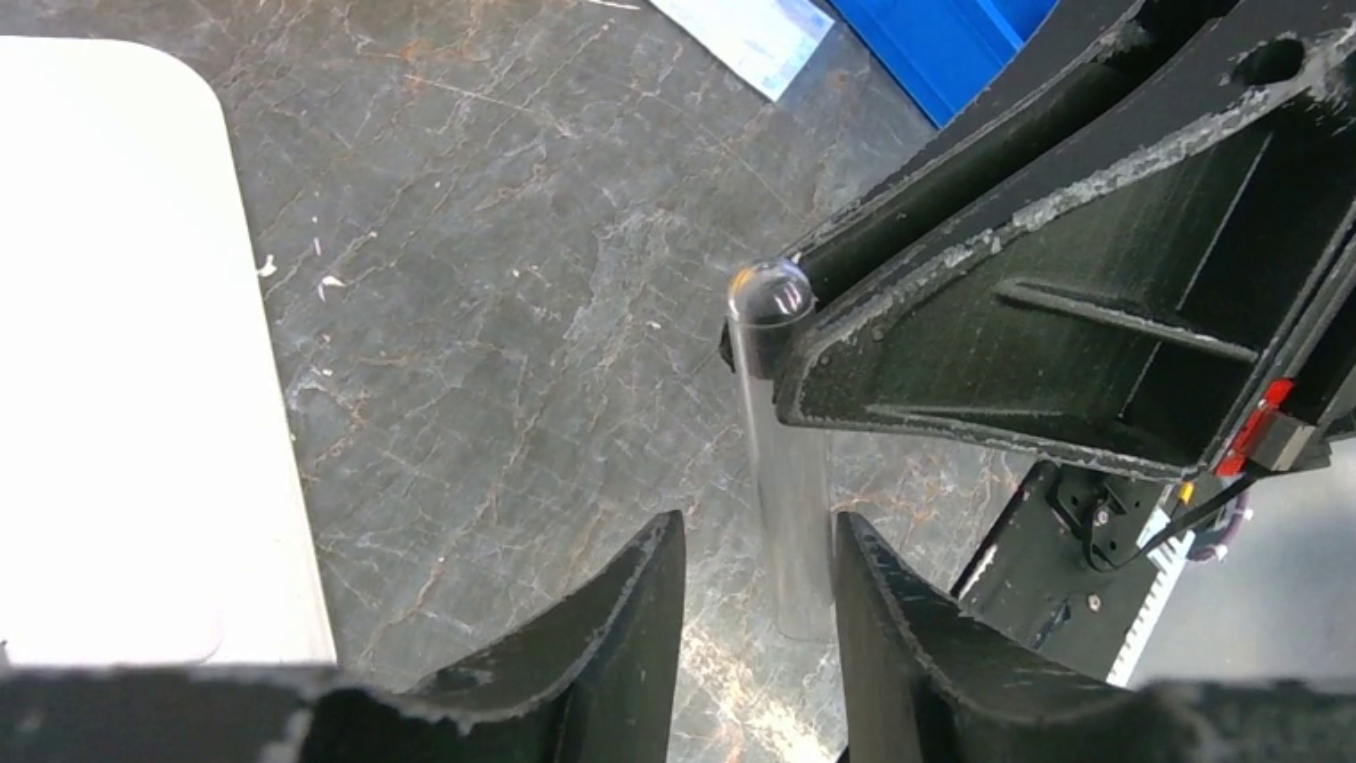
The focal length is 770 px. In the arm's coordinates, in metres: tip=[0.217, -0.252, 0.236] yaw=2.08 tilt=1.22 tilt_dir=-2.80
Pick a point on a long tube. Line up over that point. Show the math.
Long tube: pixel (768, 289)
Going straight down, the gripper lands at: (559, 609)
Error right in the image ≈ -0.021 m (as if seen from straight overhead; perspective puts the point's pixel right of the landing spot)
Error up in the image ≈ 0.022 m
Image right, in the arm's axes = (cos(yaw), sin(yaw)) = (cos(2.08), sin(2.08)) = (-0.487, 0.873)
Image up, in the arm's axes = (-sin(yaw), cos(yaw)) = (-0.873, -0.487)
Move = error right × image right + error up × image up = -0.021 × (-0.487, 0.873) + 0.022 × (-0.873, -0.487) = (-0.009, -0.029) m
New position = tip + move = (0.217, -0.252) + (-0.009, -0.029) = (0.208, -0.281) m
Distance to move = √((-0.009)² + (-0.029)²) = 0.030 m
Lined up already (within 0.02 m)? 0.030 ≥ 0.02, so no
